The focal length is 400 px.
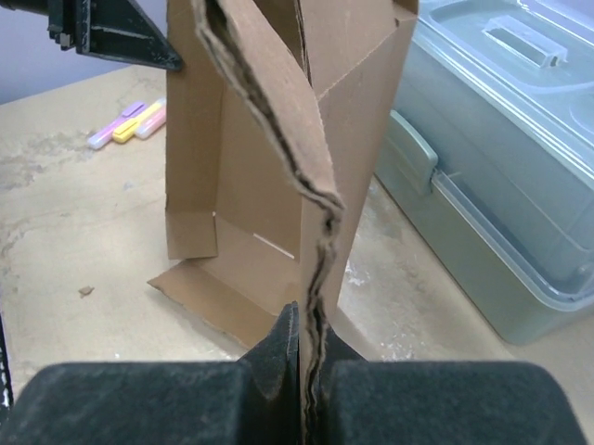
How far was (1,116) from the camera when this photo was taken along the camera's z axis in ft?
2.291

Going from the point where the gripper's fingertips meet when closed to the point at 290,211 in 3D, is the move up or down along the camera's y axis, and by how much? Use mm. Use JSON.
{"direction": "up", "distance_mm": 39}

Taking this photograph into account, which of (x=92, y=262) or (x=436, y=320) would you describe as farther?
(x=92, y=262)

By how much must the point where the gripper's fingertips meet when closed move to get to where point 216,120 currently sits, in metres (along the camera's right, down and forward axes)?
(-0.081, -0.128, 0.253)

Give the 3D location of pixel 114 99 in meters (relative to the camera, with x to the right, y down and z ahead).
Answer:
(-0.321, -0.216, 0.718)

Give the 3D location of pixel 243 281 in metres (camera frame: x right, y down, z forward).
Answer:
(-0.058, 0.065, 0.445)

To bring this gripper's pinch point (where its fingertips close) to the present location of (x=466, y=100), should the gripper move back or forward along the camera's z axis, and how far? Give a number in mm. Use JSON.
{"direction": "forward", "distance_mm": 207}

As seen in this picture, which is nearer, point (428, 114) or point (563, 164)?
point (563, 164)

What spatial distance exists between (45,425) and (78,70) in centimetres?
89.1

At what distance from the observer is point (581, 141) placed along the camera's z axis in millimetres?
274

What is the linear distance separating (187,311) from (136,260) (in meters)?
0.102

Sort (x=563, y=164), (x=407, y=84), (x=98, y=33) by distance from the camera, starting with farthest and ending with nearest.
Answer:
1. (x=407, y=84)
2. (x=98, y=33)
3. (x=563, y=164)

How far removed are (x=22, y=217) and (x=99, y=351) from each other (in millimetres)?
250

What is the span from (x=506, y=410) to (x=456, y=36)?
1.381 ft

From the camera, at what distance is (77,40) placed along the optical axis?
33.5 cm

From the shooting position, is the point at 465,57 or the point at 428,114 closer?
the point at 465,57

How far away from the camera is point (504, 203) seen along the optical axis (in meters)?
0.348

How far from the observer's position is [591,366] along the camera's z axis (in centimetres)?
37.9

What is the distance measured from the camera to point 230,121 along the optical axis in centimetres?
39.4

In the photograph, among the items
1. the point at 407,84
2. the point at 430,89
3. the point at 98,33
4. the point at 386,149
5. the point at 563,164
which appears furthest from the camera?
the point at 386,149

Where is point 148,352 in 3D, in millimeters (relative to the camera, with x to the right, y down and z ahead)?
(-150, 132, 410)

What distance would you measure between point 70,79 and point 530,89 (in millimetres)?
784

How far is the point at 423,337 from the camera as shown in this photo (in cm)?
40.7

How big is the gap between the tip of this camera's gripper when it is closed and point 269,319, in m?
0.285

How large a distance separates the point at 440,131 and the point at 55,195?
0.511 meters

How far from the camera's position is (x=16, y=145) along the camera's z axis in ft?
2.115

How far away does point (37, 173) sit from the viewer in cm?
59.8
